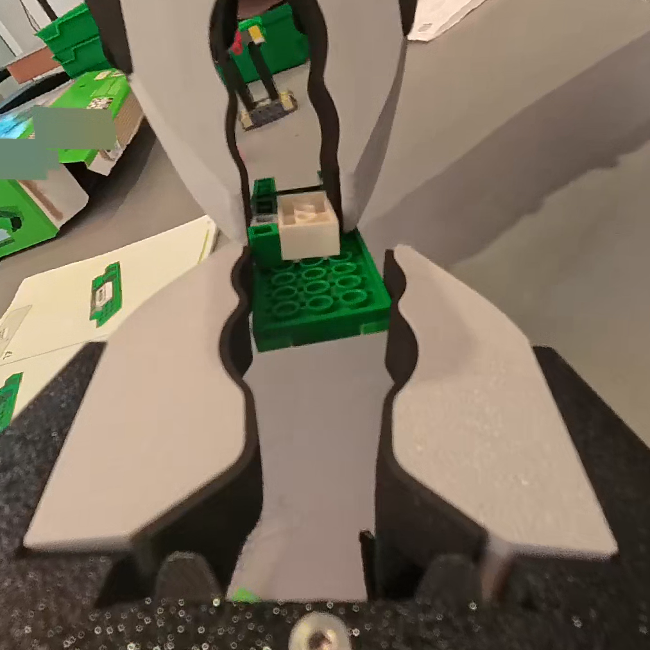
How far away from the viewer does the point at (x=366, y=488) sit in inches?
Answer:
Its depth is about 7.4 inches.
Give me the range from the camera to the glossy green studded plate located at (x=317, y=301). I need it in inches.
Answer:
Roughly 4.9 inches from the viewpoint.
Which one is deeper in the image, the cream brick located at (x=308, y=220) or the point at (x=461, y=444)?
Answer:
Looks like the cream brick located at (x=308, y=220).
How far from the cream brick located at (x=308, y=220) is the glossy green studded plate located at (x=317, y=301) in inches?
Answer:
Approximately 1.1 inches.
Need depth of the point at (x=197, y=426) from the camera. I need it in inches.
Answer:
I'd say 3.1 inches.
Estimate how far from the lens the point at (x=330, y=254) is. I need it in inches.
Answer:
Estimated at 5.6 inches.
